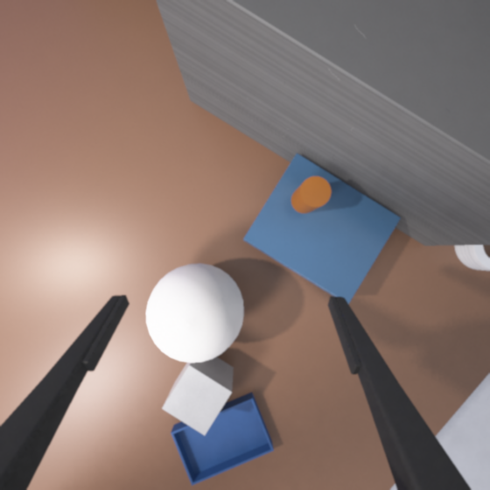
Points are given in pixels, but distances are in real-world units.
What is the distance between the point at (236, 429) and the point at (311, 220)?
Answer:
7.7 in
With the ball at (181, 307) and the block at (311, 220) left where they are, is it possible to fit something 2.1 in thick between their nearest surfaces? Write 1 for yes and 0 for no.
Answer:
0
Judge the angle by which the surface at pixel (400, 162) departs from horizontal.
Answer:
90°
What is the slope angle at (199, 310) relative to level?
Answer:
21°
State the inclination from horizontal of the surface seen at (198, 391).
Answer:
0°
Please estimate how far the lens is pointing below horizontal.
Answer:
89°
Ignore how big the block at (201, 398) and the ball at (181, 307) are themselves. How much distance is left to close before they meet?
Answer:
0.2 in
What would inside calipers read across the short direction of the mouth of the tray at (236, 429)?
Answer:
1.8 in
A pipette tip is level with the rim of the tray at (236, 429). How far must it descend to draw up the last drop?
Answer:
0.3 in
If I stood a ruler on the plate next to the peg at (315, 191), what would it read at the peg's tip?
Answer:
1.2 in
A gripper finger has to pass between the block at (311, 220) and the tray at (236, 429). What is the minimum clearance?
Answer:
4.4 in
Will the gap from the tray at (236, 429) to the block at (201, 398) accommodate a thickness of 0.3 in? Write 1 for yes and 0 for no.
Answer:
0
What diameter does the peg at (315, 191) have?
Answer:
0.8 in
